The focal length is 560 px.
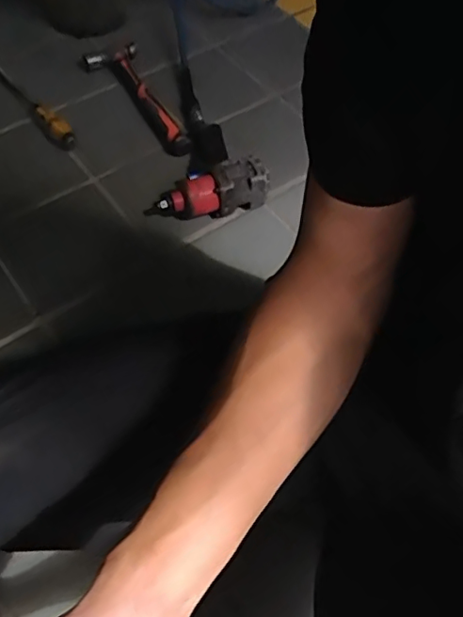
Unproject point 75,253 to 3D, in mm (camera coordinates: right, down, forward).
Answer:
(-245, -87, 882)

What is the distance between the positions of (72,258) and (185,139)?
30.7cm

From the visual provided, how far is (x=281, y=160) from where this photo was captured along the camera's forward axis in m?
0.979

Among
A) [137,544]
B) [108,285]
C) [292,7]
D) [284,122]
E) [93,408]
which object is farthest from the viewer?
[292,7]

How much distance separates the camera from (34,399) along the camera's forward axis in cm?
42.8

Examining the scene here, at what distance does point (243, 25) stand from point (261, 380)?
1.092 meters

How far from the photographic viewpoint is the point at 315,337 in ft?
1.128

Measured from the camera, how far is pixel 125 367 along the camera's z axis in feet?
1.456

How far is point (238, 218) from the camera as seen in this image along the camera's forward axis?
936mm

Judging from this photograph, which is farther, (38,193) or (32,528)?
(38,193)

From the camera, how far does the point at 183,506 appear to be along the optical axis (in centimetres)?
31.4

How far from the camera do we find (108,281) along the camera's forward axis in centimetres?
86.0

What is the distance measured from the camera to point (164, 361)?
448 mm

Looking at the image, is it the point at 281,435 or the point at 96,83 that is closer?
the point at 281,435

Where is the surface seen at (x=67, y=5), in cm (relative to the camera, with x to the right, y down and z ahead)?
(-32.4, -59.9, 110.7)

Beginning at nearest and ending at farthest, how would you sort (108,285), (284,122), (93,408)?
(93,408)
(108,285)
(284,122)

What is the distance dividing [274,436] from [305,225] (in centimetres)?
13.5

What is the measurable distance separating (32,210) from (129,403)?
603mm

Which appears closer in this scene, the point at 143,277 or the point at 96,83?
the point at 143,277

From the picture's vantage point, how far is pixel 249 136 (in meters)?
1.007

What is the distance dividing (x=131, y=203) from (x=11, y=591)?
58.8cm

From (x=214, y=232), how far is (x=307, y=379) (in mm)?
611

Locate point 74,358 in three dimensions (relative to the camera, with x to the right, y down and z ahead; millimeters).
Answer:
(-126, 41, 452)
